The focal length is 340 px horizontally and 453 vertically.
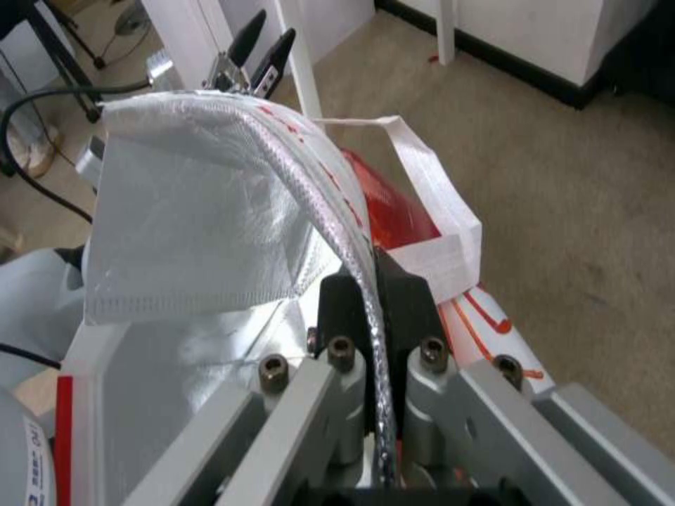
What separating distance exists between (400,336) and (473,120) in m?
1.060

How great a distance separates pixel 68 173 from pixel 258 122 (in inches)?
72.65

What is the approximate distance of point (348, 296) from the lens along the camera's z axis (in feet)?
0.375

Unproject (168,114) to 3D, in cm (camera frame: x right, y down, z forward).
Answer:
(-7.5, -4.8, 15.0)

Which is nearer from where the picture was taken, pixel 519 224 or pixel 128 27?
pixel 519 224

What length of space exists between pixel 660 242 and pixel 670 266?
1.81 inches

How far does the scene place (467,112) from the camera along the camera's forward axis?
3.438 feet

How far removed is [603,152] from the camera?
33.74 inches

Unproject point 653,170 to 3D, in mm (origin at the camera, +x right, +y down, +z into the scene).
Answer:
(754, -156, 800)

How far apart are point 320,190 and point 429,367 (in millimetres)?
57

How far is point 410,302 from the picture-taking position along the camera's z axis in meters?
0.112

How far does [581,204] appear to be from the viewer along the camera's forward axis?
2.660ft

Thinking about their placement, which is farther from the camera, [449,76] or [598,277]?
[449,76]

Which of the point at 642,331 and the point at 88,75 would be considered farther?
the point at 88,75

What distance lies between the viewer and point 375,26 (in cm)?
141.2

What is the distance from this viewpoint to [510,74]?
1.068 m

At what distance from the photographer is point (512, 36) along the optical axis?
3.293 ft
